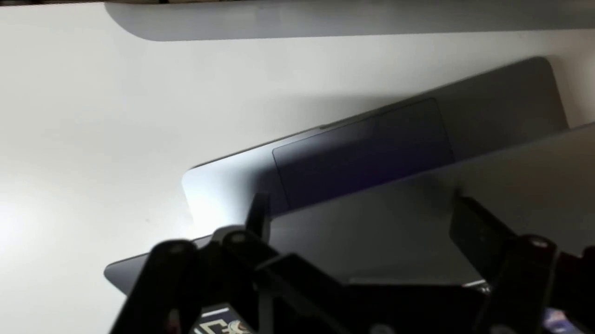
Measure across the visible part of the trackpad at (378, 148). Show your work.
Actual size ≈ 14.0 cm
Opposite edges: (279, 179), (444, 129)
Size in pixels = √((444 - 279)² + (179 - 129)²) = 172 px
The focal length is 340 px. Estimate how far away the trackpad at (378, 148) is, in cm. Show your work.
Distance = focal length · actual size / size in pixels = 340 · 14.0 / 172 = 27.7 cm
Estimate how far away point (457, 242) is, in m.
0.154
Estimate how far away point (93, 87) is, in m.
0.307
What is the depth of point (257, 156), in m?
0.290
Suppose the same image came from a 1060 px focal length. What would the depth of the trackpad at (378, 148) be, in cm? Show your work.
Distance = focal length · actual size / size in pixels = 1060 · 14.0 / 172 = 86.3 cm
